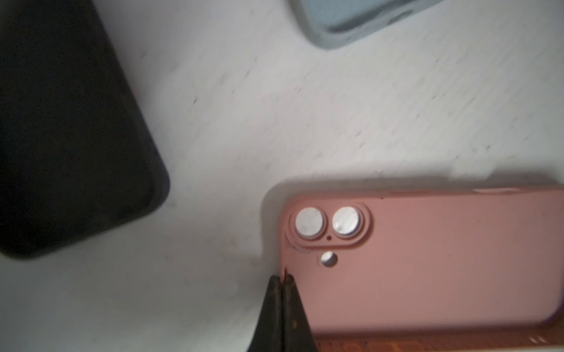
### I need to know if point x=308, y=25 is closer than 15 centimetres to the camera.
Yes.

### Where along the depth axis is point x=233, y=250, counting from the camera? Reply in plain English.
Relative to the camera, point x=233, y=250 sits at a depth of 9.3 centimetres.

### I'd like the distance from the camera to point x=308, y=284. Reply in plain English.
Point x=308, y=284 appears at a camera distance of 9.3 centimetres.

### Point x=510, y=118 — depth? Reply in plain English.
The estimated depth of point x=510, y=118 from the camera is 9.1 centimetres.

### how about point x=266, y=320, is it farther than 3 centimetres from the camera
Yes.

